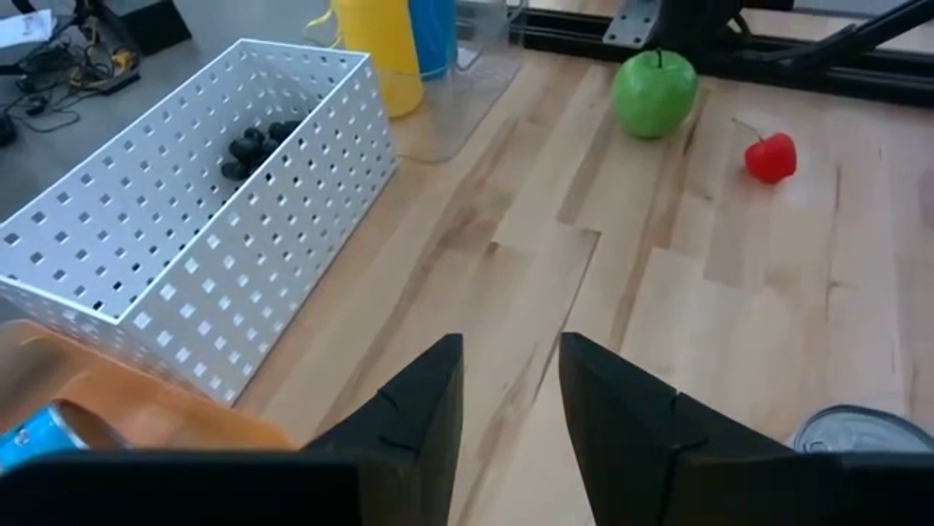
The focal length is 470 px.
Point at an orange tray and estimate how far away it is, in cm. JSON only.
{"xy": [164, 417], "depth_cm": 34.2}
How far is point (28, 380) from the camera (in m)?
0.35
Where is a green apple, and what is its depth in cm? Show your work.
Location: (657, 78)
Opposite edges: (654, 51), (654, 138)
Span in the image = 138 - 51 = 87 px
True span: about 8.0 cm
Depth = focal length * true span / span in the image = 470 * 8.0 / 87 = 43.2 cm
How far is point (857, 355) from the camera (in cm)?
32.7
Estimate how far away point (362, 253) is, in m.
0.42
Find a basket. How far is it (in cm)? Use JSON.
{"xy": [190, 253], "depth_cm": 27.7}
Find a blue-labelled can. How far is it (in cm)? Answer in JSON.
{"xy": [63, 428], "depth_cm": 25.4}
